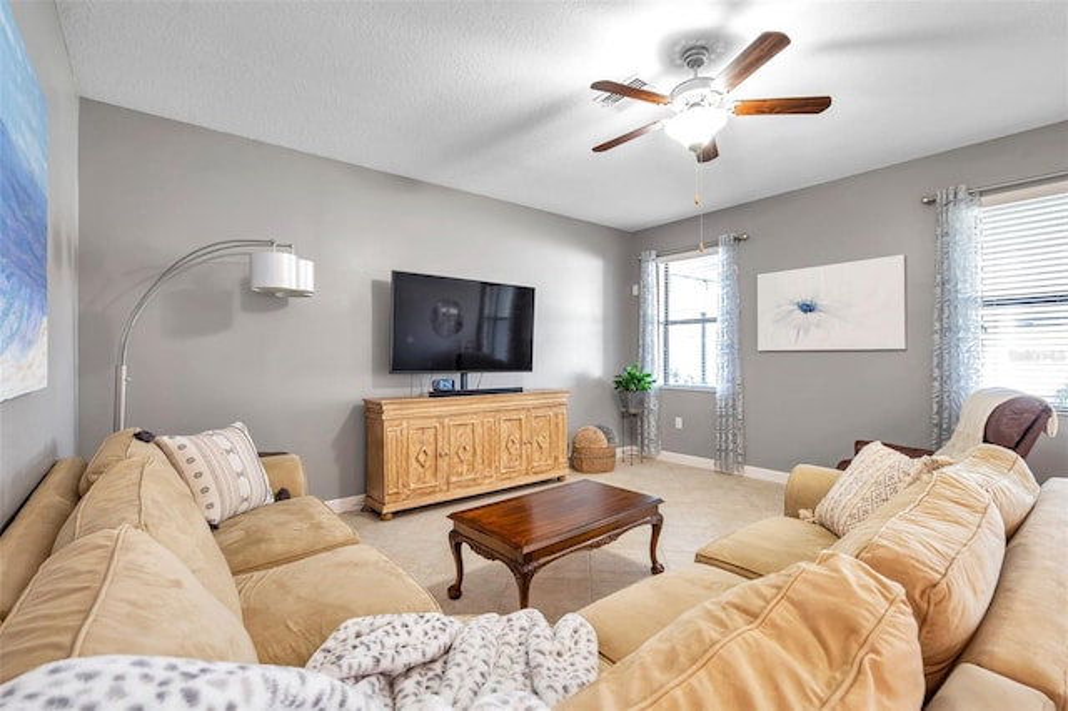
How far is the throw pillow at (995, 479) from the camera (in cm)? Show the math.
Edge pixels: (966, 450), (1024, 521)
True size ≈ 25.4 cm
Apparent size = √((1024 - 966)² + (521 - 450)²) = 92 px
Focal length ≈ 470 px
Distance = focal length · true size / apparent size = 470 · 25.4 / 92 = 129.8 cm
